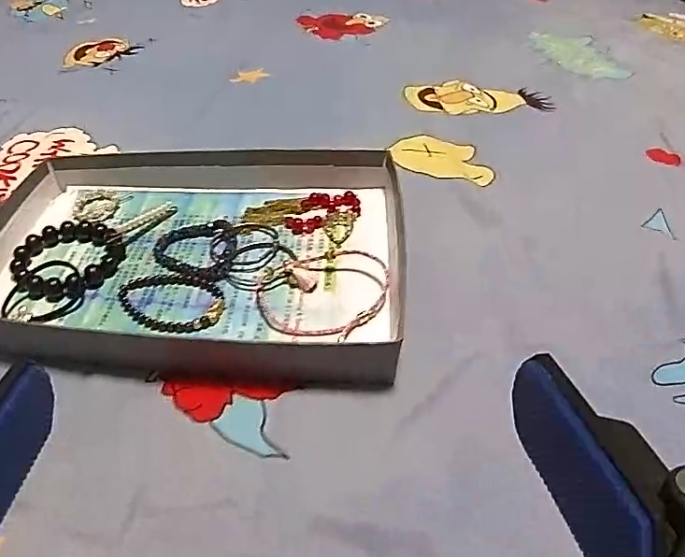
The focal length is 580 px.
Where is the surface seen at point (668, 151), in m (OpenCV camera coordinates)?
(0.329, -0.114, 0.499)

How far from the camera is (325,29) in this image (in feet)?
2.447

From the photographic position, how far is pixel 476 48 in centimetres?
69.7

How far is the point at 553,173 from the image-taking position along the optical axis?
0.469m

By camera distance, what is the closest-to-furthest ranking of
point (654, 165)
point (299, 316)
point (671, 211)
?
point (299, 316) < point (671, 211) < point (654, 165)

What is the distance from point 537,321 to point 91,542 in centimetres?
27.9

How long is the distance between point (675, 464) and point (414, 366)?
0.160 metres

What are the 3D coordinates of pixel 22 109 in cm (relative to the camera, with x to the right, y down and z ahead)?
(-36.6, -18.8, 56.7)

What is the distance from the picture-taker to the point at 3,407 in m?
0.088

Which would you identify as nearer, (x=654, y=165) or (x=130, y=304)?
(x=130, y=304)

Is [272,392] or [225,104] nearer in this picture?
[272,392]

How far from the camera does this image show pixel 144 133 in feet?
1.732

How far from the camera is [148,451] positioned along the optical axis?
0.902 ft

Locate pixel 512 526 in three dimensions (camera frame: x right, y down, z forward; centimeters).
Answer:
(8.0, 11.5, 24.1)

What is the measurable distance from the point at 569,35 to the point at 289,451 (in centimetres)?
72.8

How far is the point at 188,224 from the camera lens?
1.380ft

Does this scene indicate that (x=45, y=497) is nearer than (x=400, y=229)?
Yes

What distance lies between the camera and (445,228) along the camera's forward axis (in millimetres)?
414

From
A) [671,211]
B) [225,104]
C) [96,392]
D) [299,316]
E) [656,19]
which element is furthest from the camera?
[656,19]

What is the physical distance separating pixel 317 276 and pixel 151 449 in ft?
0.517

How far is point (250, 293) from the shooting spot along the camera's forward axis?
1.204 feet

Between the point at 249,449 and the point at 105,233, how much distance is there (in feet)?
0.698

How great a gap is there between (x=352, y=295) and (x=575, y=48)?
0.564m
